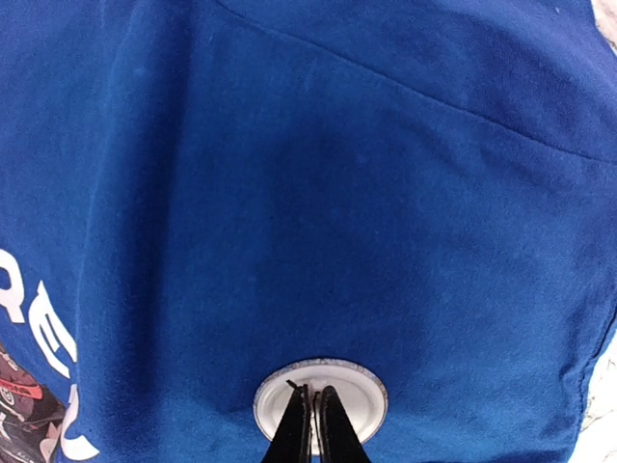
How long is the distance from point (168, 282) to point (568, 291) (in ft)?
0.413

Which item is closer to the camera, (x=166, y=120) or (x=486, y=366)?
(x=166, y=120)

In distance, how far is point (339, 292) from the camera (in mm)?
86

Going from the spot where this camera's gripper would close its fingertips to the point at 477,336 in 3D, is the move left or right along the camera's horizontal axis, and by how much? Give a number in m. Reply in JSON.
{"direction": "right", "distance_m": 0.051}

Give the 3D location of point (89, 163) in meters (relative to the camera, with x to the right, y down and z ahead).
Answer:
(-0.059, -0.018, 0.073)

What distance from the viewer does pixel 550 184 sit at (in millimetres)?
76

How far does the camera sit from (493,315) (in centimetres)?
8.8

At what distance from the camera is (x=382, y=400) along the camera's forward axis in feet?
0.308

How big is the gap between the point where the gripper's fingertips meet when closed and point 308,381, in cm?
0.8

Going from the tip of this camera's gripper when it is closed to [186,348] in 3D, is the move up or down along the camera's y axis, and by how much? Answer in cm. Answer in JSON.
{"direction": "up", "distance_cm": 1.8}

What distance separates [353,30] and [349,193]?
1.61 inches

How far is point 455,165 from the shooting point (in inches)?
3.10

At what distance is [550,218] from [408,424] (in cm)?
8.2

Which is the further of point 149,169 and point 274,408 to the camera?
point 274,408

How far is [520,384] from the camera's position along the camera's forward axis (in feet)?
0.306

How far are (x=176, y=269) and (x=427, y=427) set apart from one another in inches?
3.86

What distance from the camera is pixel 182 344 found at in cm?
8.8

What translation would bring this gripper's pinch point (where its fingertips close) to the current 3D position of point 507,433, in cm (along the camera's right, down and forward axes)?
(7.6, 2.7, 0.2)

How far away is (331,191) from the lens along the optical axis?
0.262 ft

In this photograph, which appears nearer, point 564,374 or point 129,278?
point 129,278

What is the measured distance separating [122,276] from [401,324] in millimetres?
74

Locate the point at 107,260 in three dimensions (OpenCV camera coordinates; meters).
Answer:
(-0.046, 0.007, 0.064)

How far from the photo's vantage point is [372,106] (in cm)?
7.5

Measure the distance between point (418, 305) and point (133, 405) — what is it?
89mm

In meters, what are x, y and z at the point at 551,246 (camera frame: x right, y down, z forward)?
(0.075, 0.005, 0.083)
